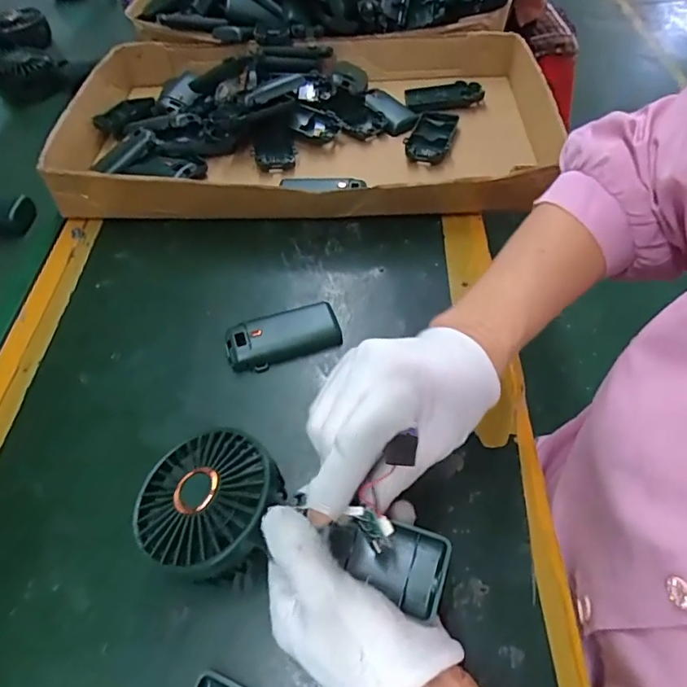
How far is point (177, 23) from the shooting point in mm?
674

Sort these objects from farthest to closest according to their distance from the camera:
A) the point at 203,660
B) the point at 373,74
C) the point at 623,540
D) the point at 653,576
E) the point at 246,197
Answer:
the point at 373,74, the point at 246,197, the point at 203,660, the point at 623,540, the point at 653,576

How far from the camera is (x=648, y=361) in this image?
264 millimetres

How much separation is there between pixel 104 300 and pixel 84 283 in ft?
0.112

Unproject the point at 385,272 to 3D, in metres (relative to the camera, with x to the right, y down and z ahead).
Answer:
(0.039, -0.066, 0.474)

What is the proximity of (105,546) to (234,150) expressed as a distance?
431mm

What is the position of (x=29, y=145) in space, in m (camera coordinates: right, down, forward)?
(-0.479, -0.302, 0.781)

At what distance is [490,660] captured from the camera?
0.949ft

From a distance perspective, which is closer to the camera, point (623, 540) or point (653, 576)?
point (653, 576)

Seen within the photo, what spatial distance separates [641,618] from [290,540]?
0.167 m

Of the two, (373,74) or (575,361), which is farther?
(575,361)

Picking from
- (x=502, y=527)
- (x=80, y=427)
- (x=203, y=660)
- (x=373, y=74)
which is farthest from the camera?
(x=373, y=74)

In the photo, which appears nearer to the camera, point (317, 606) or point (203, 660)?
point (317, 606)

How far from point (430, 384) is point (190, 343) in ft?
0.815

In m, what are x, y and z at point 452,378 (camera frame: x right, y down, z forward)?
(0.057, 0.018, 0.267)

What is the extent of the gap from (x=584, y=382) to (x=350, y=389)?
1058mm

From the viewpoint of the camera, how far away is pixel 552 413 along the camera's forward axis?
1.179m

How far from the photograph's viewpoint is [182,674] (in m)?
0.290

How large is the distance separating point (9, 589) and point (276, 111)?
50.1 cm

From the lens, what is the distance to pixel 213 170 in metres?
0.584

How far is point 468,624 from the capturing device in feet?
0.993

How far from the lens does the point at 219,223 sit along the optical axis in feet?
1.754

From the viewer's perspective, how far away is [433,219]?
20.25 inches
